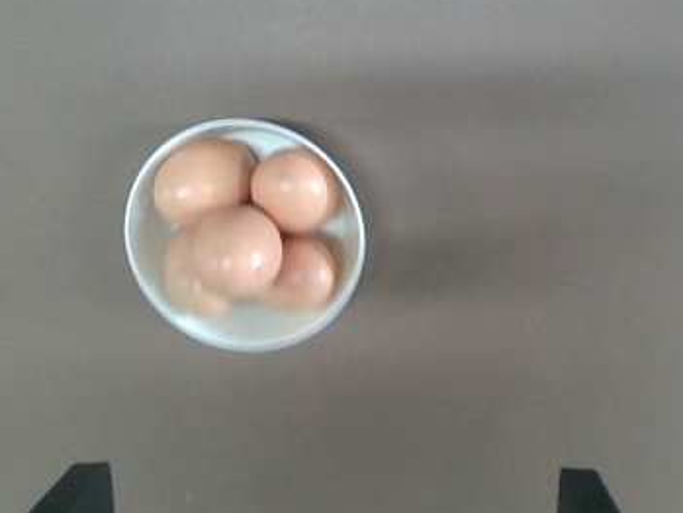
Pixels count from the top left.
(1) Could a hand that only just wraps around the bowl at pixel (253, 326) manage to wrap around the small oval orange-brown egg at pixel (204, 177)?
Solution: Yes.
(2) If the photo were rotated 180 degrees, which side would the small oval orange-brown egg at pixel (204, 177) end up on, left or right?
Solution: Right.
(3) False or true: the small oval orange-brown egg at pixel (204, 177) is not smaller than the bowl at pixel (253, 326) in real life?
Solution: False.
